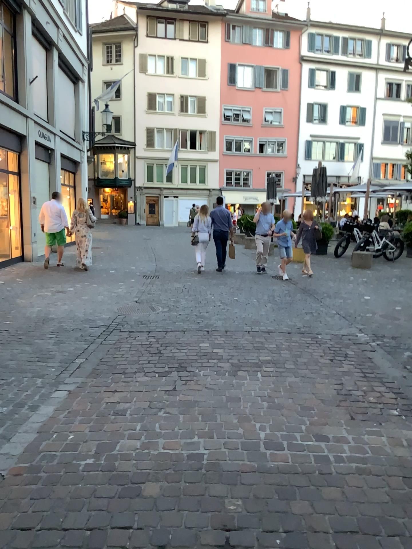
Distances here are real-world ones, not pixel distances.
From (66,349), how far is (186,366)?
1.30 m

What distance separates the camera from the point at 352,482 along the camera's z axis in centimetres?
225

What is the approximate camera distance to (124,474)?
2.33 m

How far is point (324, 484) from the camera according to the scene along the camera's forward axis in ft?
7.32

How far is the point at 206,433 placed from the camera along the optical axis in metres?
2.76

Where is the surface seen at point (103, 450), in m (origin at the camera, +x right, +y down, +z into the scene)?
(-0.58, 1.04, 2.58)

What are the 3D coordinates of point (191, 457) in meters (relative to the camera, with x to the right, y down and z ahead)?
(-0.08, 1.03, 2.48)

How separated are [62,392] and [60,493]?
51.8 inches

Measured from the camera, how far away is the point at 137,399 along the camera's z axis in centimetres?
331

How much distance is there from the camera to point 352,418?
2980 millimetres

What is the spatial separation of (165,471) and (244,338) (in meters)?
2.62

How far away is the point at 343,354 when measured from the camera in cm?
442

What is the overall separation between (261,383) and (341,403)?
0.64 meters

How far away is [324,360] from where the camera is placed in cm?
422

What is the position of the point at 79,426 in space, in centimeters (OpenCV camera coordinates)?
(-80, 101, 288)

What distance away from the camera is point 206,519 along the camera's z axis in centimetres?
198

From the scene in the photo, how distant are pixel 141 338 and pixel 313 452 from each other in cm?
272
